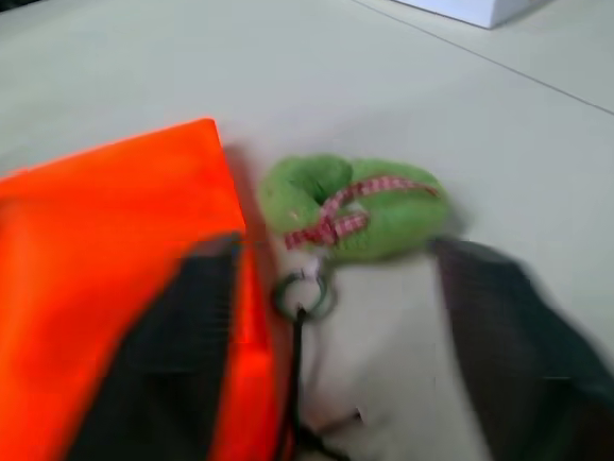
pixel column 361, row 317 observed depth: 15.4 centimeters
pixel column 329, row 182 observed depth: 17.7 centimeters
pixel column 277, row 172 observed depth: 17.7 centimeters
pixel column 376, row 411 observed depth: 13.0 centimeters
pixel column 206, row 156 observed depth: 20.3 centimeters
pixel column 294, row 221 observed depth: 16.3 centimeters
